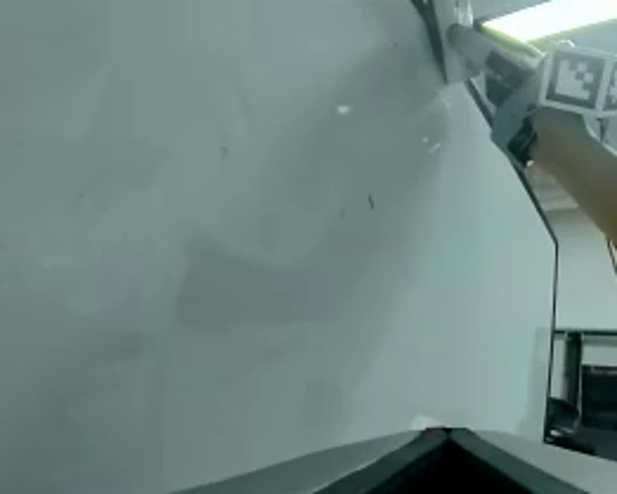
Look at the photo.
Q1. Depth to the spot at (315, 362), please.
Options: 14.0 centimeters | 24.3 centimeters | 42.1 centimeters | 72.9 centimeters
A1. 24.3 centimeters

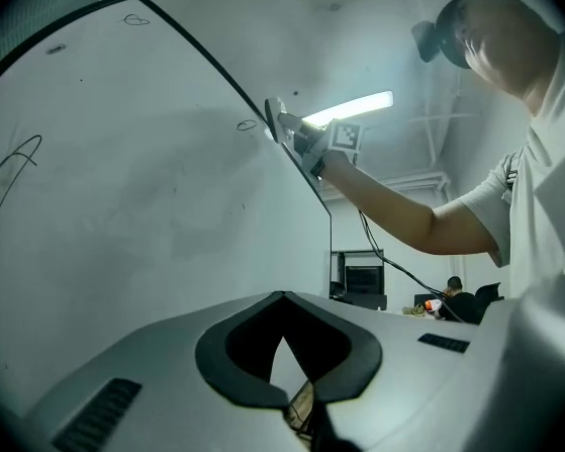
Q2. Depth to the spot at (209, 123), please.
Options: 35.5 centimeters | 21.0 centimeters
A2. 21.0 centimeters

